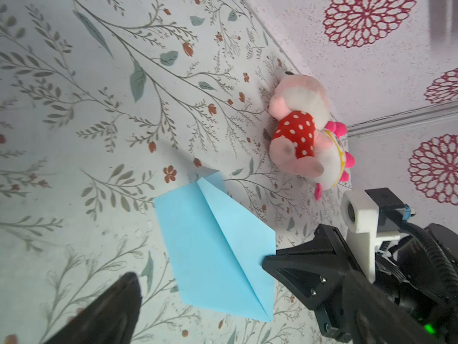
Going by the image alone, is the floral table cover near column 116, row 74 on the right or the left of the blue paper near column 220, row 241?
left
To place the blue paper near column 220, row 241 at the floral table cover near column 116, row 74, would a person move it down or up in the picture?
up
